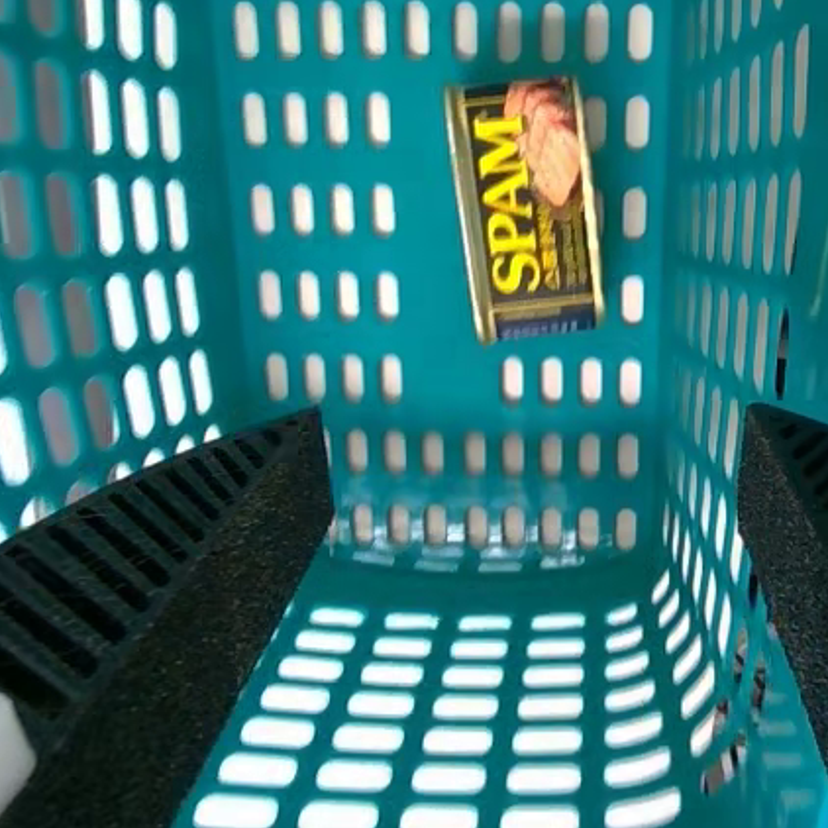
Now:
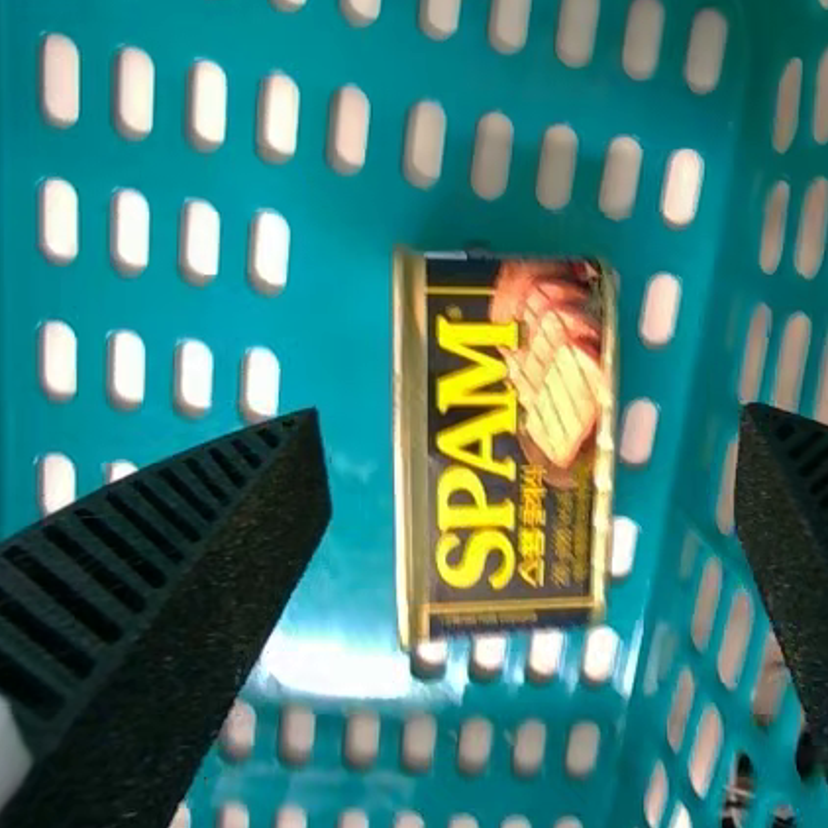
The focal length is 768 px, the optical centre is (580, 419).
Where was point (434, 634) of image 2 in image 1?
[498, 329]
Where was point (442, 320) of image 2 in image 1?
[476, 122]
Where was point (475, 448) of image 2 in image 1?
[506, 199]
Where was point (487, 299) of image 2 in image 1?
[502, 105]
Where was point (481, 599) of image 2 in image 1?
[523, 299]
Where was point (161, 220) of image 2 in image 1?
[311, 109]
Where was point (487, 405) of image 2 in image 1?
[509, 170]
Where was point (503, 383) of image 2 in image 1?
[517, 155]
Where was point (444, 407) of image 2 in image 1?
[484, 175]
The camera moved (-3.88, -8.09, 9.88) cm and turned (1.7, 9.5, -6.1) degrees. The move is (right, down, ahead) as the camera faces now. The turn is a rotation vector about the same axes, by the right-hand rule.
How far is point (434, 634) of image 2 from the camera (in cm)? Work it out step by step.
Match in image 1: (498, 329)
Lens distortion: small
Corrected for the turn = (498, 329) rotated by (-1.7, -9.5, 6.1) degrees = (376, 334)
Parallax in y = 334 - 634 = -300 px
Pixels from centre = 334 - 419 = -85 px
Depth = (focal length × move down - pixels from centre × move ahead) / parallax = (768 × (-8.09) - (-85) × 9.88) / (-300) = (-6213.12 - (-839.8)) / (-300) = -5373.32 / (-300) = 17.9 cm
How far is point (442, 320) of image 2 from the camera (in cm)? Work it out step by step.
Match in image 1: (476, 122)
Lens distortion: small
Corrected for the turn = (476, 122) rotated by (-1.7, -9.5, 6.1) degrees = (377, 122)
Parallax in y = 122 - 320 = -198 px
Pixels from centre = 122 - 419 = -297 px
Depth = (focal length × move down - pixels from centre × move ahead) / parallax = (768 × (-8.09) - (-297) × 9.88) / (-198) = (-6213.12 - (-2934.36)) / (-198) = -3278.76 / (-198) = 16.6 cm
